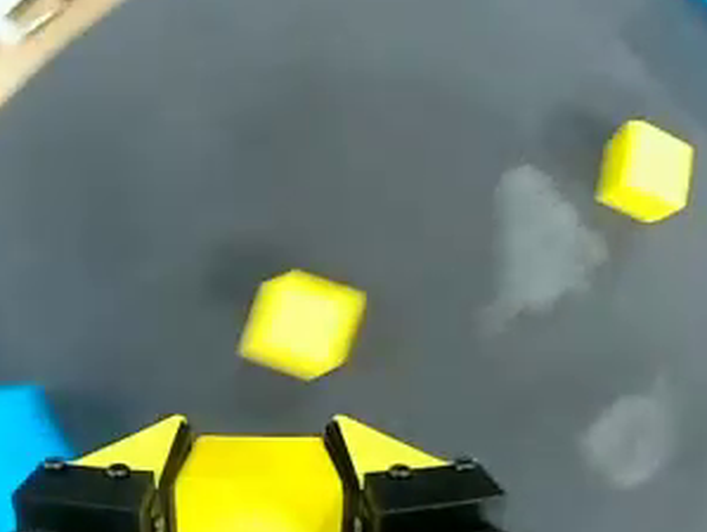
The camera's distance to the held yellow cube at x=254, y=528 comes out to 9.0 centimeters.
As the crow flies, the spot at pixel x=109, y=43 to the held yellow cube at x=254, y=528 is 26.2 centimeters.
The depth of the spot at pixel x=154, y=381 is 21.2 centimeters.
